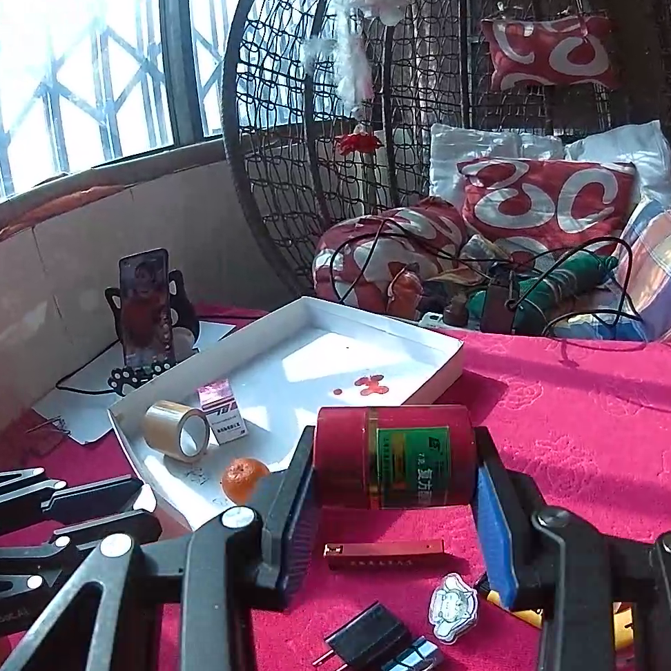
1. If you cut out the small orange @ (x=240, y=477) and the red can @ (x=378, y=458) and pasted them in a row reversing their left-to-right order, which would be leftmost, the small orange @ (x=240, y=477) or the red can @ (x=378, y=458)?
the red can
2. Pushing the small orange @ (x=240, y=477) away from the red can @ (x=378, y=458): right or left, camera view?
left
